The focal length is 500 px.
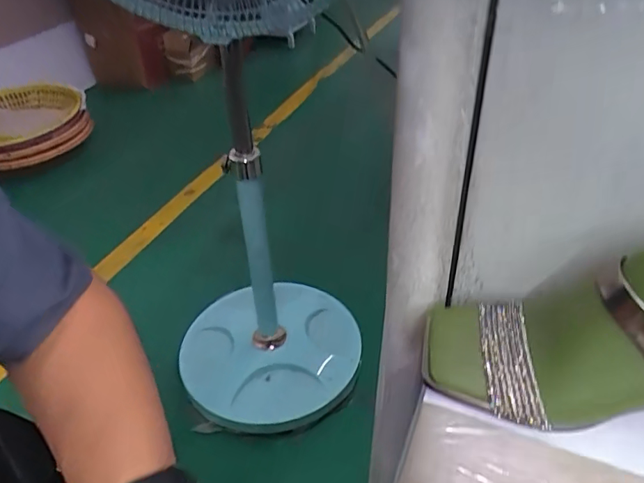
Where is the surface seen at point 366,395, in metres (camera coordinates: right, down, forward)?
(0.108, 0.372, 1.214)

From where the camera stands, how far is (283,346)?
1.278 m

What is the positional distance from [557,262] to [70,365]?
0.341m

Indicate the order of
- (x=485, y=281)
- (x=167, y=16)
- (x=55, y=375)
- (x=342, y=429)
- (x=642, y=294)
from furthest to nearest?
(x=342, y=429), (x=167, y=16), (x=485, y=281), (x=55, y=375), (x=642, y=294)

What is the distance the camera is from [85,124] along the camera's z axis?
8.189 feet

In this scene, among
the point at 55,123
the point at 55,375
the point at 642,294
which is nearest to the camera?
the point at 642,294

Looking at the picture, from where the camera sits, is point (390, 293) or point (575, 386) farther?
point (390, 293)

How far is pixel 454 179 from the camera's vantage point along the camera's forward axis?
0.337 meters

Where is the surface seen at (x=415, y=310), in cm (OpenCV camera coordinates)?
(7.5, 5.5, 40.2)

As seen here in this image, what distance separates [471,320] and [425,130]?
5.70 inches

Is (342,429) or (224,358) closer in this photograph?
(342,429)

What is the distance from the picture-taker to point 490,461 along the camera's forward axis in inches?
12.49

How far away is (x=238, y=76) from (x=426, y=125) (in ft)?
2.196

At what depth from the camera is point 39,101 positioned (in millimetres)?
2446

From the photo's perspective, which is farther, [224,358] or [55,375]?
[224,358]

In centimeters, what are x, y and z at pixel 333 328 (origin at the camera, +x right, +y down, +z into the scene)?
(3.2, 22.9, 133.1)

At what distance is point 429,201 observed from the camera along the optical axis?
0.341 meters

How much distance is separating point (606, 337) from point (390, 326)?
16.8 cm

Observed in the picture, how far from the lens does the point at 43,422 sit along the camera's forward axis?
333mm

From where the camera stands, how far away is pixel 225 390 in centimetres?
128.5

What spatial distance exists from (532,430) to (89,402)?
0.932ft

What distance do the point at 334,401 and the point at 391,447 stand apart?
2.475 feet

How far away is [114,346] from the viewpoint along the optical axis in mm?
343
